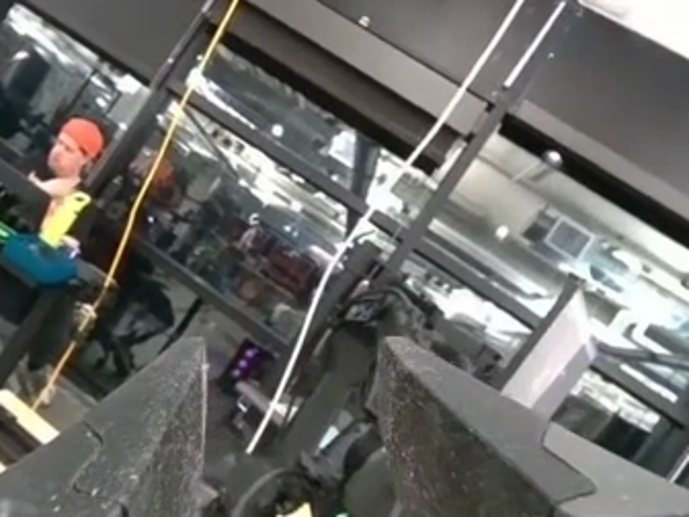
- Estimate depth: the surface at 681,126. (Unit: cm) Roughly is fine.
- 335 centimetres
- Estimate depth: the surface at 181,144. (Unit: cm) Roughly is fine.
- 352 centimetres
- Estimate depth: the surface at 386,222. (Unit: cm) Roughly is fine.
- 358 centimetres
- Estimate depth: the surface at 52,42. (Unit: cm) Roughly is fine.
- 331 centimetres
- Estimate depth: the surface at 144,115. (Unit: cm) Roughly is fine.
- 336 centimetres
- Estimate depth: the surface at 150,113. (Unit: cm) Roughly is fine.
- 338 centimetres
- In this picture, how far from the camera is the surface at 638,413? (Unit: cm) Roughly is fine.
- 352 centimetres
